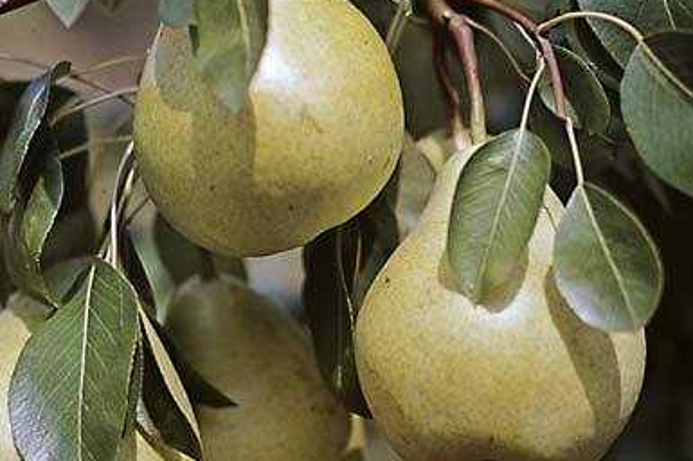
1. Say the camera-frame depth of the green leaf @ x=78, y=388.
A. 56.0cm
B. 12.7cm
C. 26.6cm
A
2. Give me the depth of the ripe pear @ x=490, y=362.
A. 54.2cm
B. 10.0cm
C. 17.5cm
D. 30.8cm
A
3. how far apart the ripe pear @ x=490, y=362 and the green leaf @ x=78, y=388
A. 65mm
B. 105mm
B
